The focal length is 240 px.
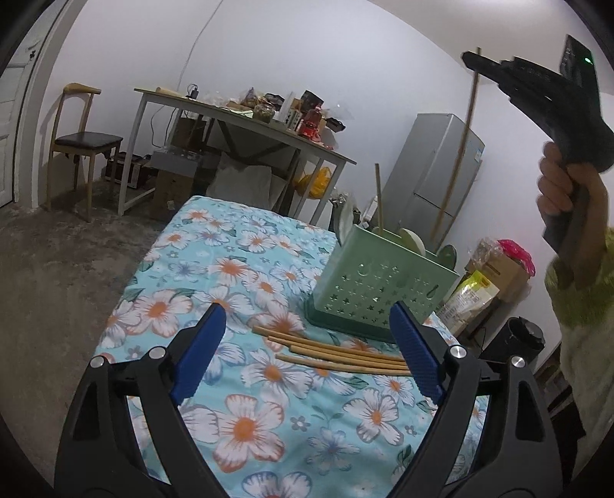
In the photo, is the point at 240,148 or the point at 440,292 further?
the point at 240,148

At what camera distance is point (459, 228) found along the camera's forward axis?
82.40 inches

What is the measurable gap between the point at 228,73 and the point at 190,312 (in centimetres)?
243.1

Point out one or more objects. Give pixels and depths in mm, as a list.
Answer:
- grey fridge (433, 164): 1801 mm
- green perforated holder (383, 287): 286 mm
- blue floral tablecloth (238, 413): 144 mm

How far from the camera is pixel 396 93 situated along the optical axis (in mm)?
2019

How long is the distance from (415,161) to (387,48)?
1345 mm

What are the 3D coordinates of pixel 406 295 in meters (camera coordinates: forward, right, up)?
(0.294, 0.131, -0.070)

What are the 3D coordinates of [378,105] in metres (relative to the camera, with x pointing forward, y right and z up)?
(2.067, 0.729, 1.437)

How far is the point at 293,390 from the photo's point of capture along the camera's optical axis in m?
0.186

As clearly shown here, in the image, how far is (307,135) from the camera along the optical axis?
1411 millimetres

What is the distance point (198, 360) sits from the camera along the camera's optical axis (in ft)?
0.247

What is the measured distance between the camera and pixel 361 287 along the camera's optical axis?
28.3 cm

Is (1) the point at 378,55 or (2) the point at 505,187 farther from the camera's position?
(1) the point at 378,55

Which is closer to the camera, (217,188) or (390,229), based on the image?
(217,188)

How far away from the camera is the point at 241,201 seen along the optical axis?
151.0cm

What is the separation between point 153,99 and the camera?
808 mm

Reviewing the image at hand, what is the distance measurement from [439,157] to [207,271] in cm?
213.9

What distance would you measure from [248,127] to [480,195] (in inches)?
87.83
